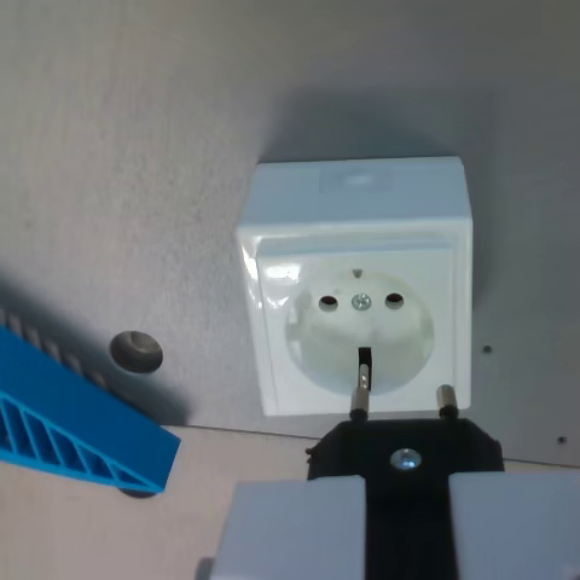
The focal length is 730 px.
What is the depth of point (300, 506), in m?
0.106
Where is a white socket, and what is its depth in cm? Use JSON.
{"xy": [355, 248], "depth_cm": 18.7}
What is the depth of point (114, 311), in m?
0.255
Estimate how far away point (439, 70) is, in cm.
21.3
